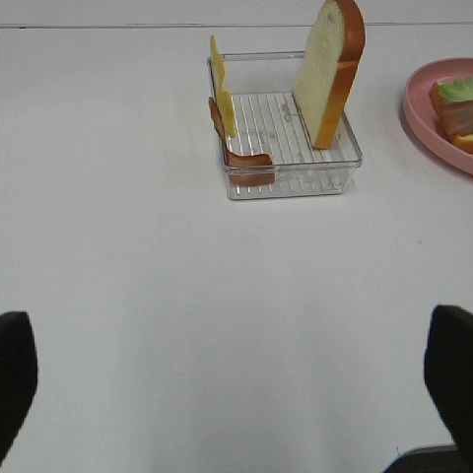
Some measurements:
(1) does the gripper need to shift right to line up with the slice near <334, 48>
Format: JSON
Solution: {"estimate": true}
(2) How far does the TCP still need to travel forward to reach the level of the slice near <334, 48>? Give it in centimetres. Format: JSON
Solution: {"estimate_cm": 39.1}
